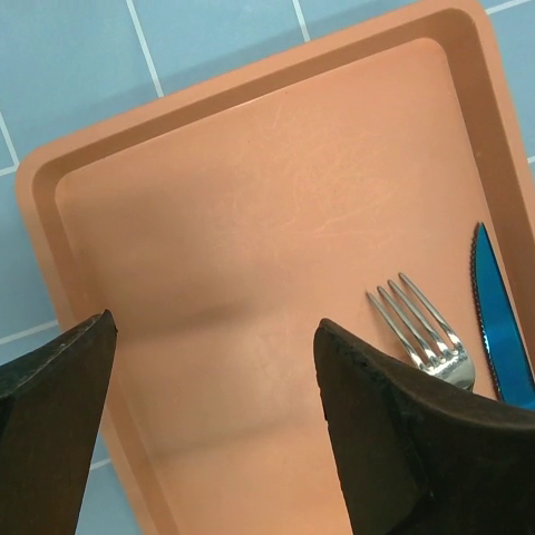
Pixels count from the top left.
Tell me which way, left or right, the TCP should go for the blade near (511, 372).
right
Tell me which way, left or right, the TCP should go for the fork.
right
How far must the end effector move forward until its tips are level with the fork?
~24 mm
